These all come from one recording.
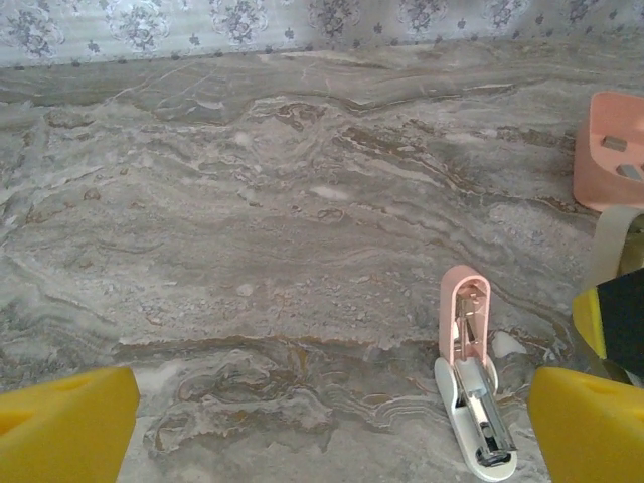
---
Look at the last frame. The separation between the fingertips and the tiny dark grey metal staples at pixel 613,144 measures 427 millimeters.
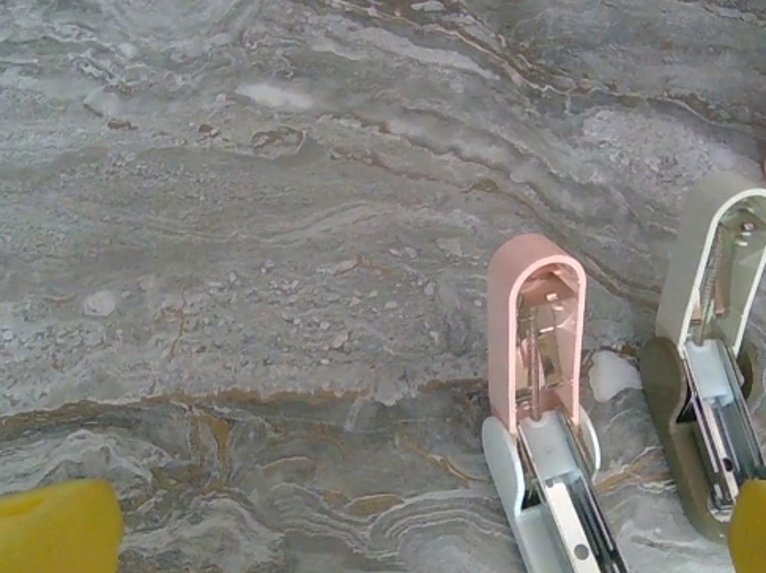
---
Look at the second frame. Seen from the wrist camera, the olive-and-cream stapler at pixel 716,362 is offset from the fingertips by 95 millimeters right.
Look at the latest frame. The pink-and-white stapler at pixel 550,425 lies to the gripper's right.
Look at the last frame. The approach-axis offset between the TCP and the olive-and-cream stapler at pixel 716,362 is 102 millimeters.
